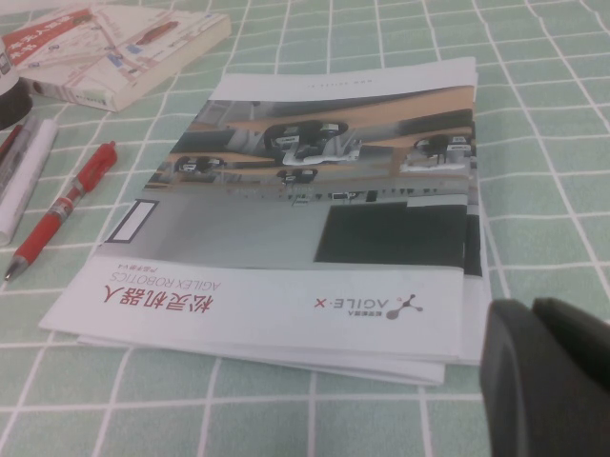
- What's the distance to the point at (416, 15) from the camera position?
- 0.567 m
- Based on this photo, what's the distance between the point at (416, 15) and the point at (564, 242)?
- 0.339 m
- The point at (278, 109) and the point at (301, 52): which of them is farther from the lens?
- the point at (301, 52)
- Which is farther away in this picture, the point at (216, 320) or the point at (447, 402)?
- the point at (216, 320)
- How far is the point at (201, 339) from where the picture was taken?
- 0.281 m
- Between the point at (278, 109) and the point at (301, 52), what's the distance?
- 0.122 m
